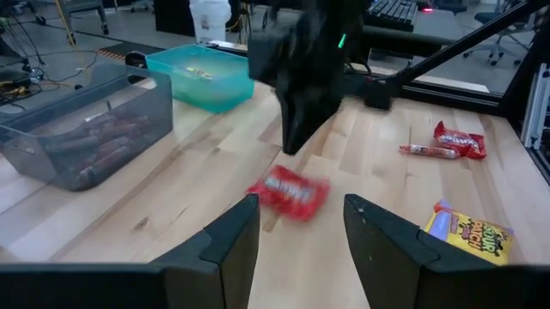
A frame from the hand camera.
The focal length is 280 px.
[request] How much should the claw move across and up or down to aim at the yellow packet at pixel (478, 236)? (in millimetres)
[reply] The end effector points straight at the yellow packet at pixel (478, 236) after shifting 188 mm to the right and 111 mm down.
[request] Check the distance from my fingertips to the red packet at pixel (289, 192). (in millimetres)
[reply] From the end effector fingertips to the red packet at pixel (289, 192) it is 201 mm.
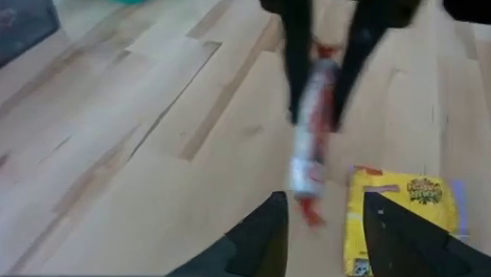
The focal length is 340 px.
[request] Check the distance from my fingertips to the small yellow packet. (in millimetres)
[reply] From the end effector fingertips to the small yellow packet it is 135 mm.
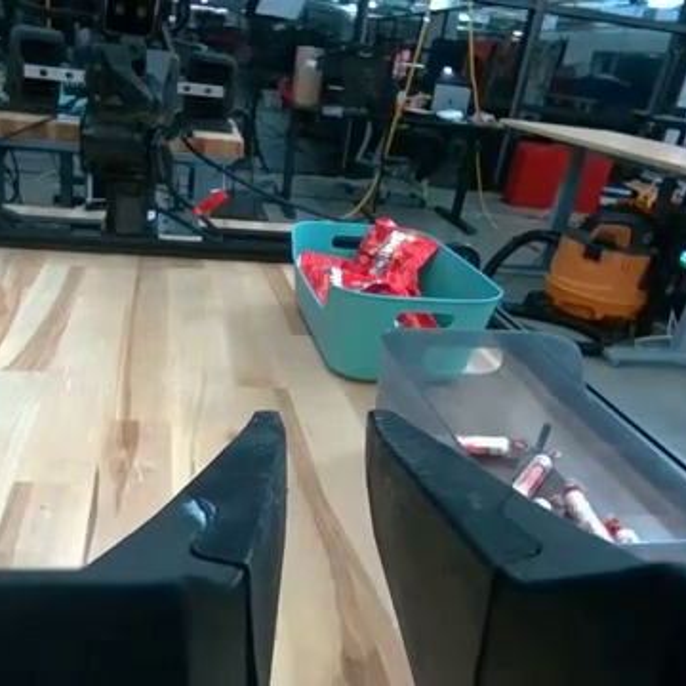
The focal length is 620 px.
[request] Check the distance from my fingertips to the teal bin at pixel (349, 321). (in millimetres)
[reply] From the end effector fingertips to the teal bin it is 361 mm.
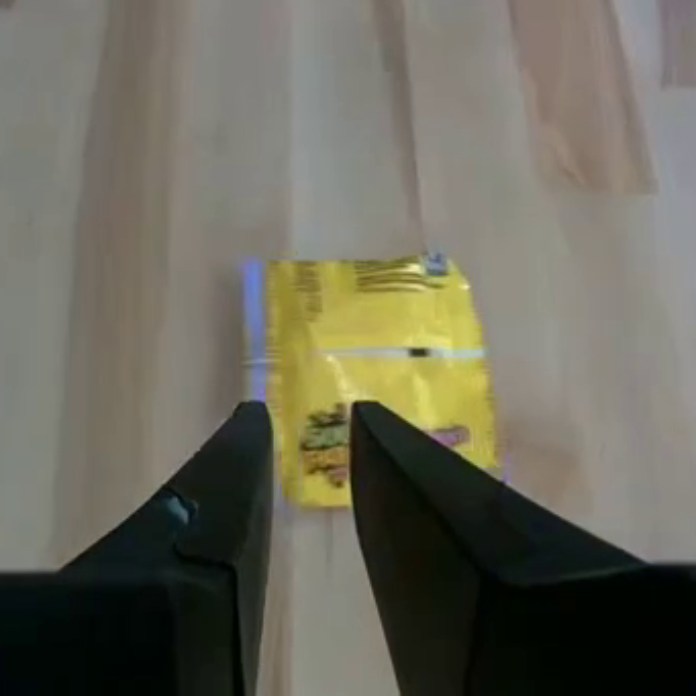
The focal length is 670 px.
[request] Check the distance from my fingertips to the yellow candy packet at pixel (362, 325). (in millimetres)
[reply] From the end effector fingertips to the yellow candy packet it is 100 mm.
